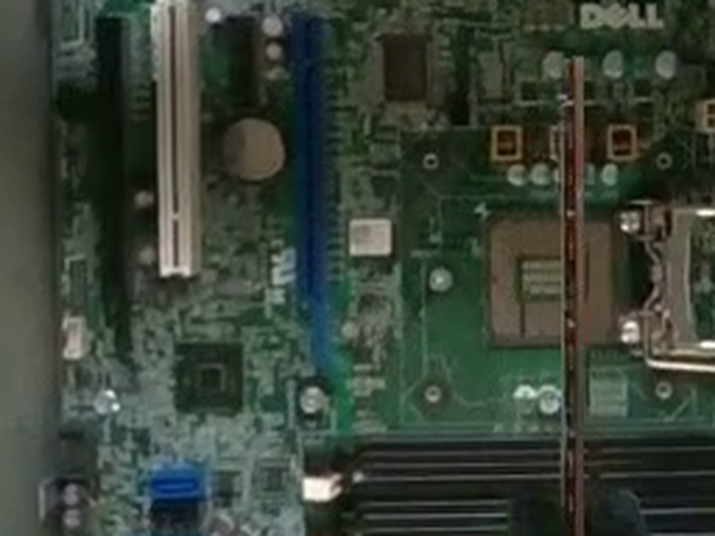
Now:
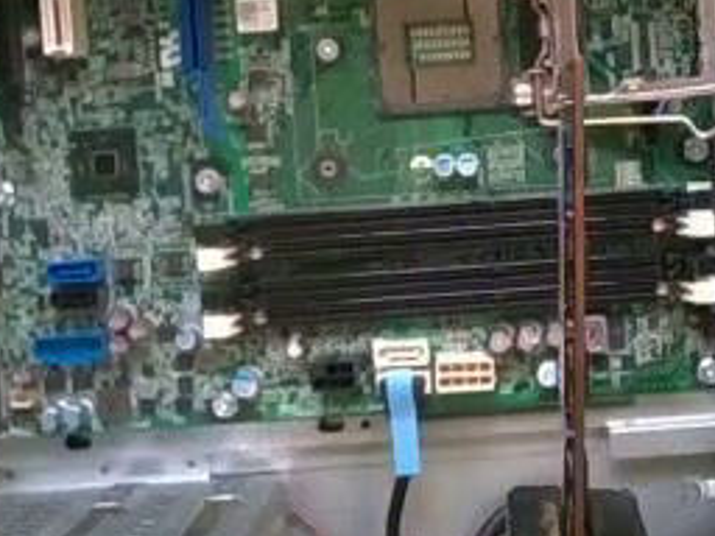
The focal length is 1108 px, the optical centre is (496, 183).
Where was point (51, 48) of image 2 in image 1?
[168, 270]
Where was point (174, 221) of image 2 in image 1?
[276, 437]
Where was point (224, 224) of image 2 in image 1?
[327, 446]
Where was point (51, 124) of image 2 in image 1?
[159, 334]
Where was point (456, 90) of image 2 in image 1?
[565, 325]
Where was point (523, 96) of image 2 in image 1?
[630, 333]
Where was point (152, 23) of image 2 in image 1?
[265, 240]
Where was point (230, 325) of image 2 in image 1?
out of view
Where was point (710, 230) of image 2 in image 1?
out of view
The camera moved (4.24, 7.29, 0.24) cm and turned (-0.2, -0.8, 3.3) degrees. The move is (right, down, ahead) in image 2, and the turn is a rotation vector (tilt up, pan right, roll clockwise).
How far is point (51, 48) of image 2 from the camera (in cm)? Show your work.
Same point in image 1: (168, 270)
Lens distortion: small
Without the rotation = (168, 270) rotated by (0.2, 0.8, -3.3) degrees = (190, 284)
Disparity in y = 284 - 48 = 236 px
Pixels from centre = 284 - 183 = 101 px
Depth = (focal length * move down - pixels from centre * move ahead) / disparity = (1108 * 7.29 - 101 * 0.24) / 236 = (8077.32 - 24.24) / 236 = 8053.08 / 236 = 34.1 cm
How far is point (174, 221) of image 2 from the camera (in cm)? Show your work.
Same point in image 1: (276, 437)
Lens distortion: small
Without the rotation = (276, 437) rotated by (0.2, 0.8, -3.3) degrees = (307, 444)
Disparity in y = 444 - 221 = 223 px
Pixels from centre = 444 - 183 = 261 px
Depth = (focal length * move down - pixels from centre * move ahead) / disparity = (1108 * 7.29 - 261 * 0.24) / 223 = (8077.32 - 62.64) / 223 = 8014.68 / 223 = 35.9 cm
